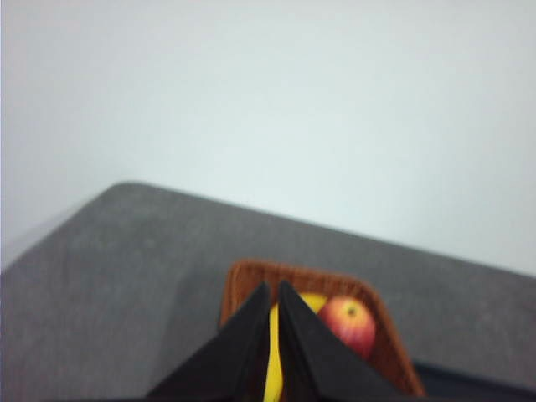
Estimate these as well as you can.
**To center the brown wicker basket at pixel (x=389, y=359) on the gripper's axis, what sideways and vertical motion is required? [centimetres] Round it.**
It's 12 centimetres right and 22 centimetres down in the gripper's frame.

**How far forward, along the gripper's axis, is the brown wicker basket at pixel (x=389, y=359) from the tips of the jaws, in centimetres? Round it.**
Approximately 21 centimetres.

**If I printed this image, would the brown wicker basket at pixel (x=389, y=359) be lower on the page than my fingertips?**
Yes.

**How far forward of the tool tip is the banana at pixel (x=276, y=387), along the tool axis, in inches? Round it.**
Close to 6 inches.

